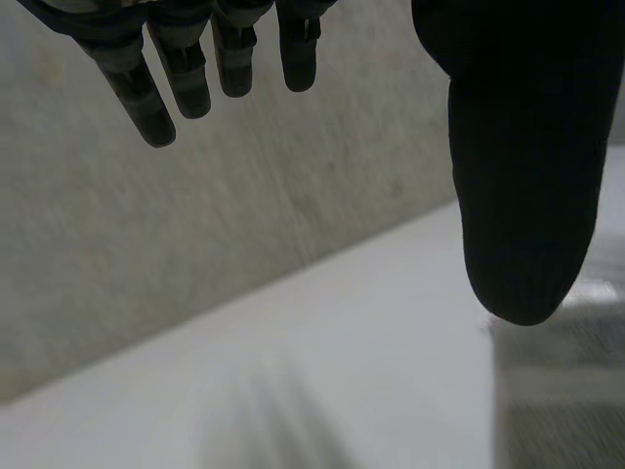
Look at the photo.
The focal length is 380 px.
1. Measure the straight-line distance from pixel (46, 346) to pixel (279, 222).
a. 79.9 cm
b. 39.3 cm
b
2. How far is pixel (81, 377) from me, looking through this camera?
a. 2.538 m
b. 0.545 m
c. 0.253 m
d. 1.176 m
b
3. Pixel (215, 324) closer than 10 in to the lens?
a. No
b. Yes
a
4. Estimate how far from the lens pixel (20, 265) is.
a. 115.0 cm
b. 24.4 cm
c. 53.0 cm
c
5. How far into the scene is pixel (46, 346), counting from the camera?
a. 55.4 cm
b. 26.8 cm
a
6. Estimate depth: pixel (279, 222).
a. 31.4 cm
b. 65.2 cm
b
